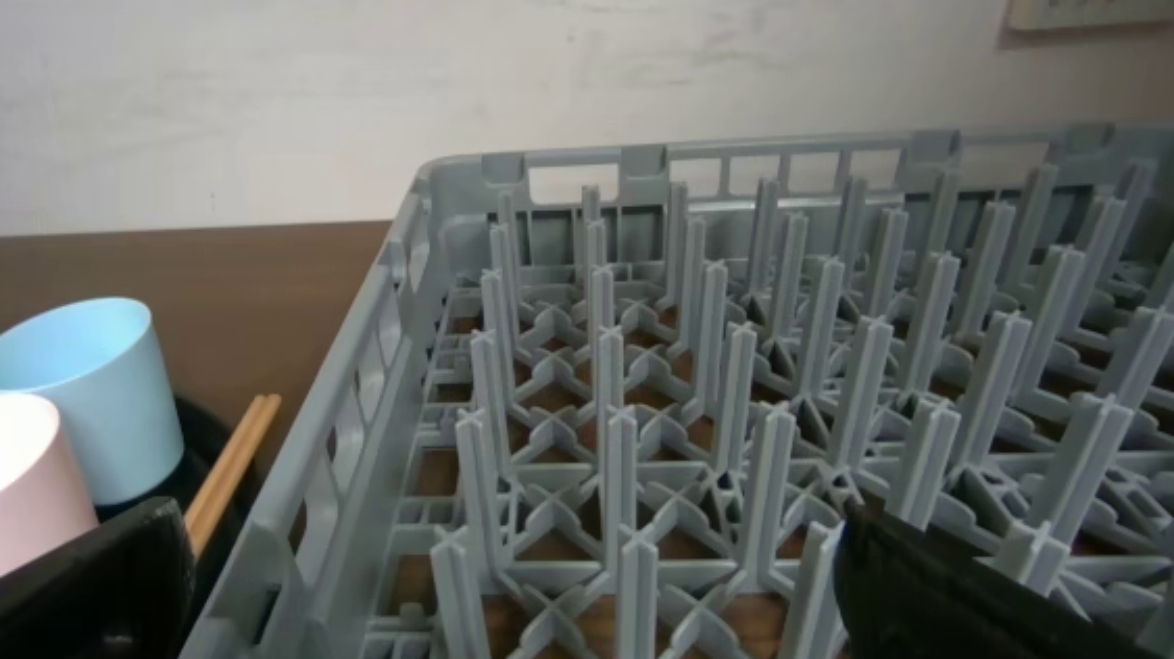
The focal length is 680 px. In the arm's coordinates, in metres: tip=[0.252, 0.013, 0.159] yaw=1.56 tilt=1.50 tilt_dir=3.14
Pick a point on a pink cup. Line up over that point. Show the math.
Pink cup: pixel (3, 518)
Where the gripper would land: below the picture
Error right in the picture ≈ -0.191 m
Error up in the picture ≈ 0.102 m
Picture right, in the arm's axes = (cos(yaw), sin(yaw)) = (cos(1.56), sin(1.56)) = (0.011, 1.000)
Picture up, in the arm's axes = (-sin(yaw), cos(yaw)) = (-1.000, 0.011)
Move = error right · picture right + error up · picture up = -0.191 · (0.011, 1.000) + 0.102 · (-1.000, 0.011) = (-0.104, -0.190) m
Goal = tip + move = (0.252, 0.013) + (-0.104, -0.190) = (0.148, -0.177) m
Distance to move = √((-0.104)² + (-0.190)²) = 0.217 m
Lined up before moving (within 0.02 m)? 0.217 ≥ 0.02, so no
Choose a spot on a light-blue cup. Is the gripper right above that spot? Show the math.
Light-blue cup: pixel (36, 363)
Where the gripper would land: below the picture
Error right in the picture ≈ -0.245 m
Error up in the picture ≈ 0.204 m
Picture right, in the arm's axes = (cos(yaw), sin(yaw)) = (cos(1.56), sin(1.56)) = (0.011, 1.000)
Picture up, in the arm's axes = (-sin(yaw), cos(yaw)) = (-1.000, 0.011)
Move = error right · picture right + error up · picture up = -0.245 · (0.011, 1.000) + 0.204 · (-1.000, 0.011) = (-0.207, -0.243) m
Goal = tip + move = (0.252, 0.013) + (-0.207, -0.243) = (0.045, -0.230) m
Distance to move = √((-0.207)² + (-0.243)²) = 0.319 m
Lined up (within 0.02 m)? 0.319 ≥ 0.02, so no
